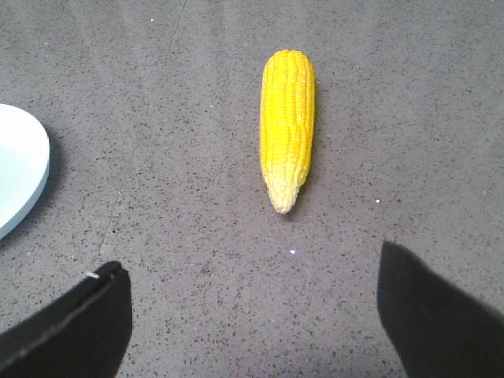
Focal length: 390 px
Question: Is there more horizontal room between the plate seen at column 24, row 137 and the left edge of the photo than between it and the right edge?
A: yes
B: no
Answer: B

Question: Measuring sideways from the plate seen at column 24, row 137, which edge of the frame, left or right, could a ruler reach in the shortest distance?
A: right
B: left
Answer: B

